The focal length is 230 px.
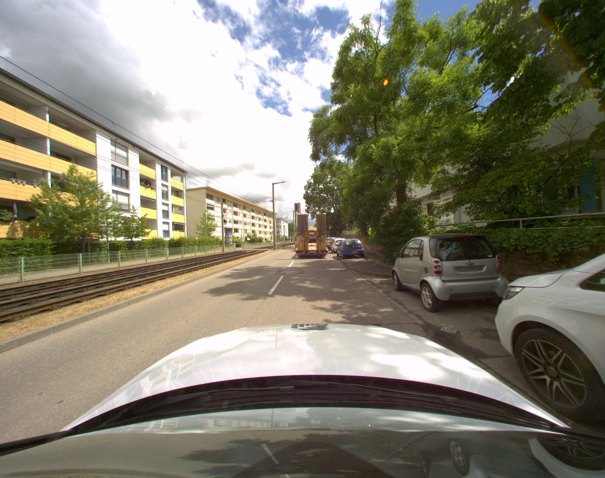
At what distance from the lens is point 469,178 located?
7031mm

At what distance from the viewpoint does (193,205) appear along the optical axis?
55022 mm

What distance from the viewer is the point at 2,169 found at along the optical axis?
1720 cm

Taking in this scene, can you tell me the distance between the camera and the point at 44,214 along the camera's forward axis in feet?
52.2

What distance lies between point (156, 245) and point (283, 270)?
22.2 meters

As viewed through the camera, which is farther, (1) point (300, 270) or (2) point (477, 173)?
(1) point (300, 270)

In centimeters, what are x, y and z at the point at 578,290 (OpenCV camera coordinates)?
(215, 41, 179)

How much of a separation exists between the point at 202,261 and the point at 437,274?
19.4 metres

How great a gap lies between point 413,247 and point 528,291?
3.24m

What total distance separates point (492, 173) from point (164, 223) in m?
37.4

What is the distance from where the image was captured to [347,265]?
12548 millimetres

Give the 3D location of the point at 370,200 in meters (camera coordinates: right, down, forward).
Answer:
(2.54, -1.44, 8.97)

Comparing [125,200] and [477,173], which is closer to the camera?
[477,173]

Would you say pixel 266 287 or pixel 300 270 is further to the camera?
pixel 300 270

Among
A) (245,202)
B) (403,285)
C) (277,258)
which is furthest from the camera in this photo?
(245,202)

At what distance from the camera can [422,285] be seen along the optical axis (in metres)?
4.78

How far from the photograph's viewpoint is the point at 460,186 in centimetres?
741

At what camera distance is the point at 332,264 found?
13.3 meters

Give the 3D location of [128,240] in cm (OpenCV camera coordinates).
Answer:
(-2063, 34, 2614)

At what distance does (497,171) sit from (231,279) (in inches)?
354

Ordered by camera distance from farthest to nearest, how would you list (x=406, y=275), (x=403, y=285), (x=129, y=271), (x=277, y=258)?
(x=277, y=258) → (x=129, y=271) → (x=403, y=285) → (x=406, y=275)

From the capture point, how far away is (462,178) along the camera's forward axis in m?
6.55

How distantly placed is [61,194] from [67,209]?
1149 mm
